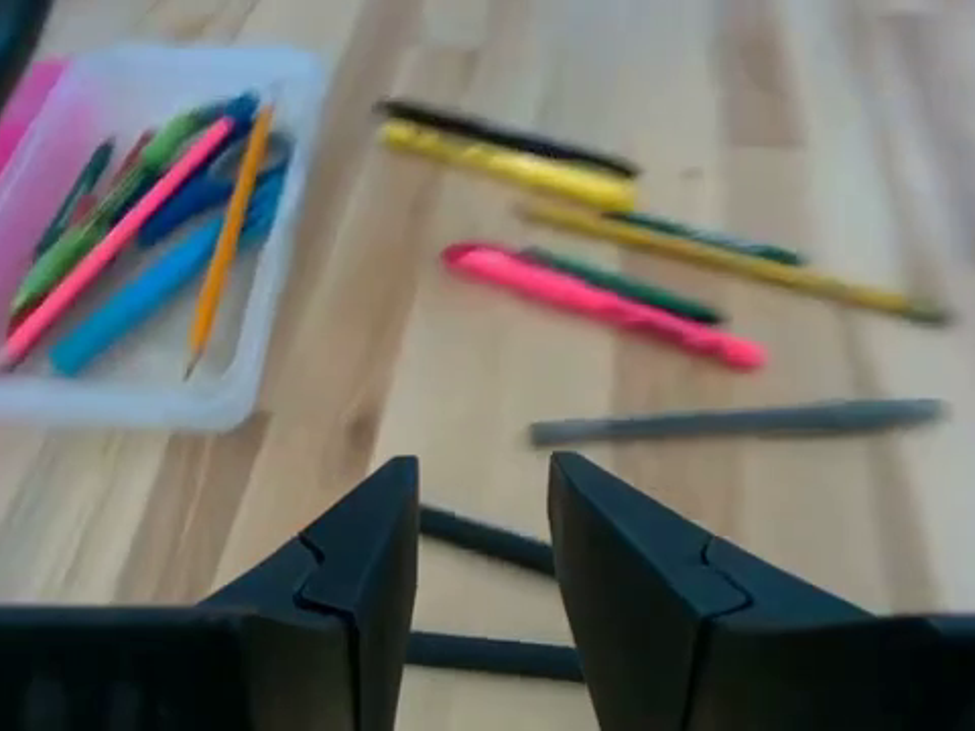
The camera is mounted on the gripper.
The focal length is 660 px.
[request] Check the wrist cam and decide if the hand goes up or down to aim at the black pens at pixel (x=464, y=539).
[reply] down
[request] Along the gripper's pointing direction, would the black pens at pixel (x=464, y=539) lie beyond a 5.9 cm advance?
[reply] Yep.
